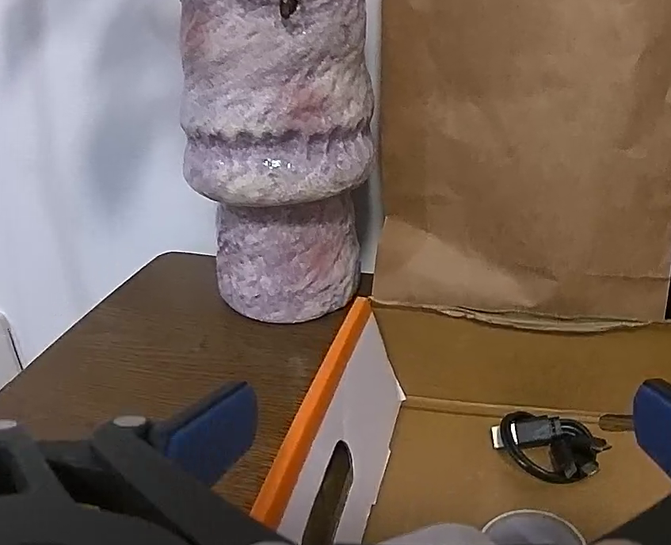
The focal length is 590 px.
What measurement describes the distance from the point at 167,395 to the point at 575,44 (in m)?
0.332

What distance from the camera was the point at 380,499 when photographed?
27.3 cm

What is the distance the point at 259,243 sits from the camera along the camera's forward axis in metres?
0.398

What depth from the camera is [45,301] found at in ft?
2.289

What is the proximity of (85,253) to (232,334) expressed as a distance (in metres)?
0.308

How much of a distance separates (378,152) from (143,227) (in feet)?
0.900

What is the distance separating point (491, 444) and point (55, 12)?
1.819 ft

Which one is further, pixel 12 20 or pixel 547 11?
pixel 12 20

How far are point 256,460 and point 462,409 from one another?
0.385 ft

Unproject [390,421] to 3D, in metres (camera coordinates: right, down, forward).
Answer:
(0.027, 0.079, 0.305)

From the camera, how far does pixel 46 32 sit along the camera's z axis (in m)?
0.526

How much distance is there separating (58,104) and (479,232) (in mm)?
452

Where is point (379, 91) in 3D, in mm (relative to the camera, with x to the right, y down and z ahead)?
(30, -129, 410)

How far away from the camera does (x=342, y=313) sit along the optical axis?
43.3 centimetres

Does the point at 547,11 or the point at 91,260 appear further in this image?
the point at 91,260

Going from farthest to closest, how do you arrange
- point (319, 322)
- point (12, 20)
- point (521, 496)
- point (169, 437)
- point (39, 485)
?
point (12, 20)
point (319, 322)
point (521, 496)
point (169, 437)
point (39, 485)

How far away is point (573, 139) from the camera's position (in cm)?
33.6

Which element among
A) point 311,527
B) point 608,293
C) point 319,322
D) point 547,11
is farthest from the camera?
point 319,322

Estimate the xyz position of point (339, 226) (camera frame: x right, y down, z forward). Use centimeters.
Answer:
(0.3, -3.2, 41.4)

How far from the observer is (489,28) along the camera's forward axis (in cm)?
34.1

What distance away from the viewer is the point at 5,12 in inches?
21.02

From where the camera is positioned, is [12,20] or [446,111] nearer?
[446,111]

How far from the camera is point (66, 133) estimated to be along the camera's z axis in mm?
569
